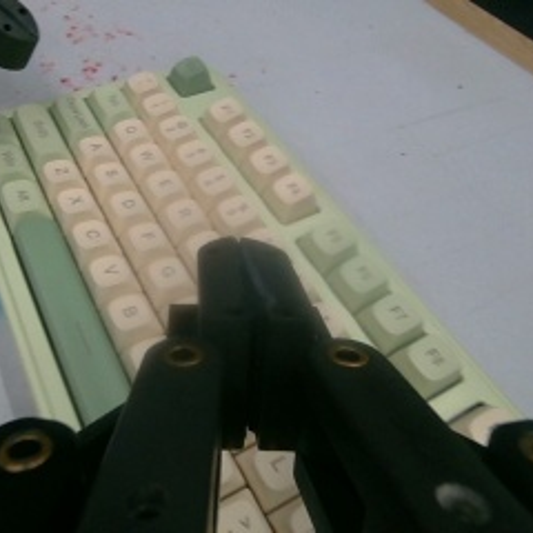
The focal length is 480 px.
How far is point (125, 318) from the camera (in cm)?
16.6
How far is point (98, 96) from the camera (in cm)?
23.6
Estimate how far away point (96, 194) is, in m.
0.205
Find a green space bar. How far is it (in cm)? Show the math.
Location: (94, 371)
Endpoints: (44, 324), (92, 305)
Size in pixels = sqrt((92 - 44)^2 + (324 - 305)^2) = 52 px
Real size: about 1.7 cm
Distance = focal length * real size / size in pixels = 480 * 1.7 / 52 = 15.7 cm
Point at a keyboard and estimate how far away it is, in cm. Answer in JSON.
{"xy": [136, 169], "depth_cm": 21.2}
